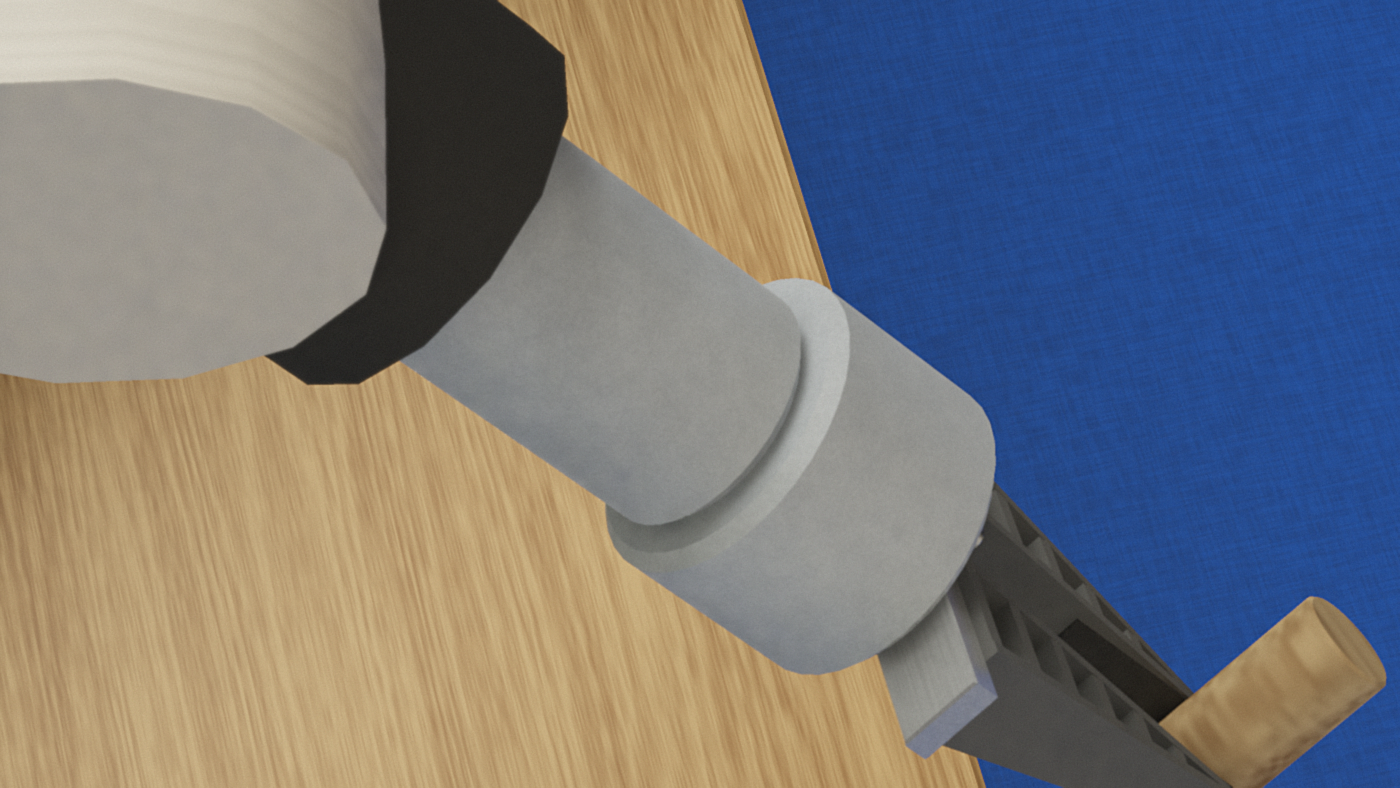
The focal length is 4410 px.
- the spot at (1182, 333) camera distance (meters): 1.814
- the spot at (1327, 749) camera range (meters): 1.726
- sensor-to-spot at (839, 529) distance (meters): 0.738
